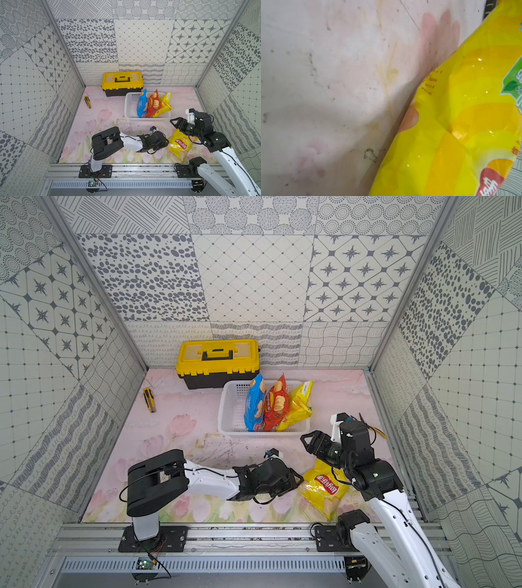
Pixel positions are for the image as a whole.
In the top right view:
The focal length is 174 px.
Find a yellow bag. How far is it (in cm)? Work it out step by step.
Location: (461, 123)
Opposite edges: (404, 117), (509, 170)
Apparent size = √((509 - 404)² + (170 - 117)²) = 118 px
Actual size ≈ 8.6 cm
Distance = focal length · actual size / apparent size = 174 · 8.6 / 118 = 12.7 cm
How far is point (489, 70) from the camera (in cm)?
12.7
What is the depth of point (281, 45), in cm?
7.0
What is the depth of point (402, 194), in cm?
9.3
